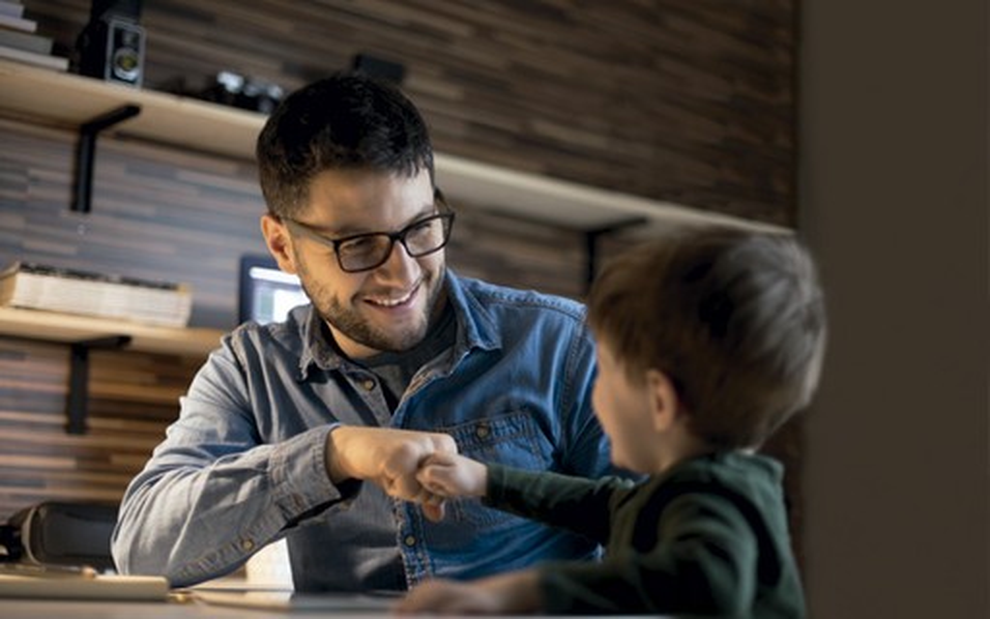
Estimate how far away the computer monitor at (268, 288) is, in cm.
299.6
